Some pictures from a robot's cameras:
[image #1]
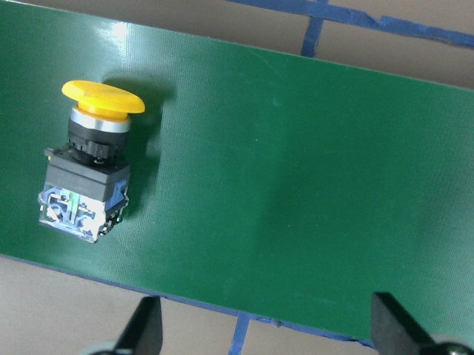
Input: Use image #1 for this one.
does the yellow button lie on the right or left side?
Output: Left
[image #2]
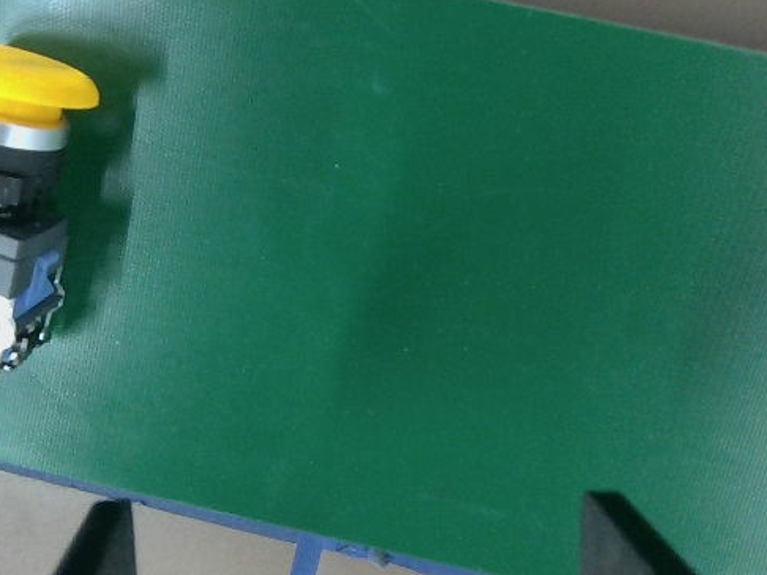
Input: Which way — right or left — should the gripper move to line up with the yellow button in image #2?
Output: Left
